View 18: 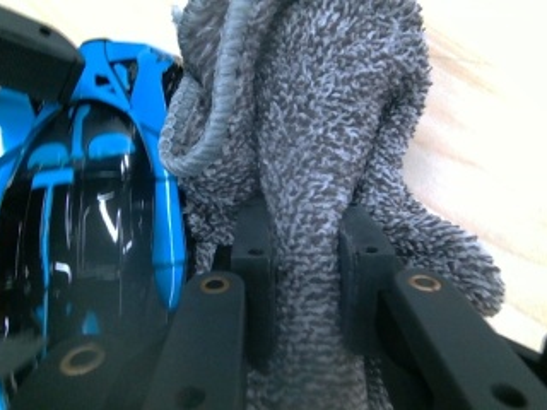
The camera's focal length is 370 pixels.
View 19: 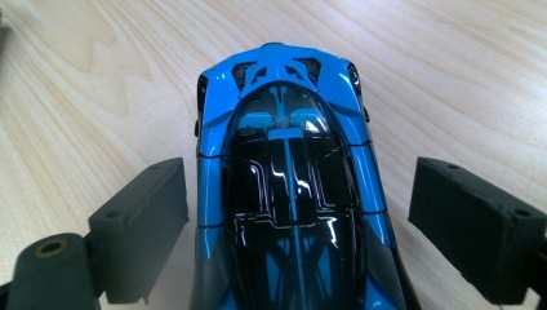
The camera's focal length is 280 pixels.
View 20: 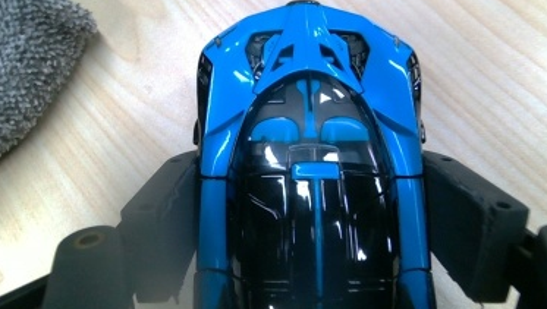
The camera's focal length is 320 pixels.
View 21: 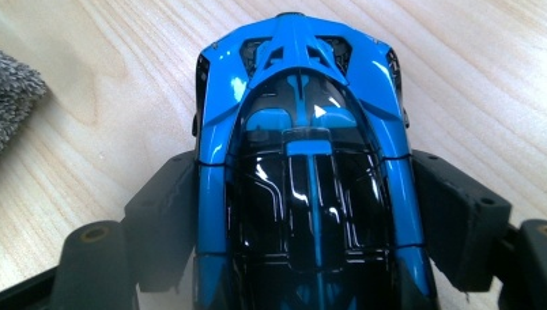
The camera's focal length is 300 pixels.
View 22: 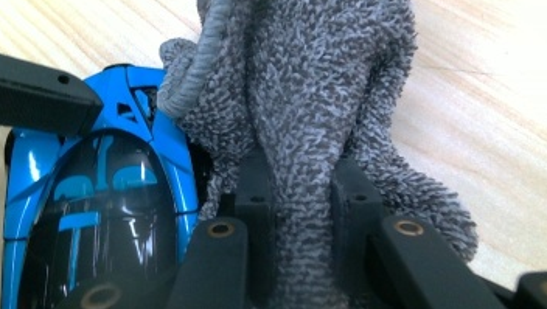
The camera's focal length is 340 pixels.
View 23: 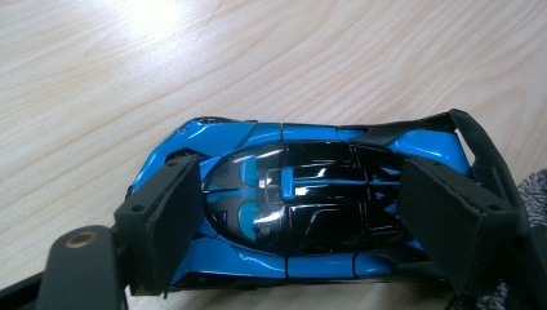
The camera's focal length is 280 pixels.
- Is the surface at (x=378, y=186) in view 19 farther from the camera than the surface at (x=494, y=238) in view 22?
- No.
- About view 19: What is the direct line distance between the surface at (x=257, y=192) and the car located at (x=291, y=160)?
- About 1.2 cm.
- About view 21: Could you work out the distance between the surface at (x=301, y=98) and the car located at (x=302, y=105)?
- About 0.2 cm.
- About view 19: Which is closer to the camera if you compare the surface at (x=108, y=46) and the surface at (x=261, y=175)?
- The surface at (x=261, y=175).
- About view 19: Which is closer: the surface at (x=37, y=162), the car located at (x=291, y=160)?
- The car located at (x=291, y=160).
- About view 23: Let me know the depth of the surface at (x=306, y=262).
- About 9.8 cm.
